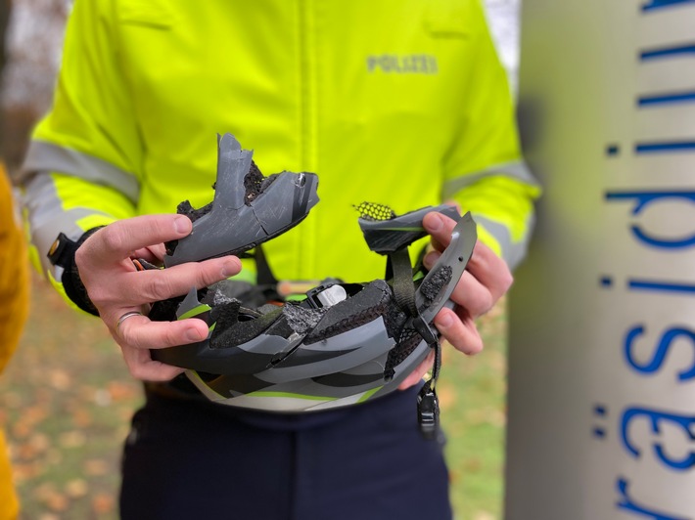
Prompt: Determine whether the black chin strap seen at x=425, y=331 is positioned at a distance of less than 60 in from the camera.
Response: Yes.

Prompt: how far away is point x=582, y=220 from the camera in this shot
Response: 48.9 in.

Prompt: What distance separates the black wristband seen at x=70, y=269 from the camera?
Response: 37.5 in.

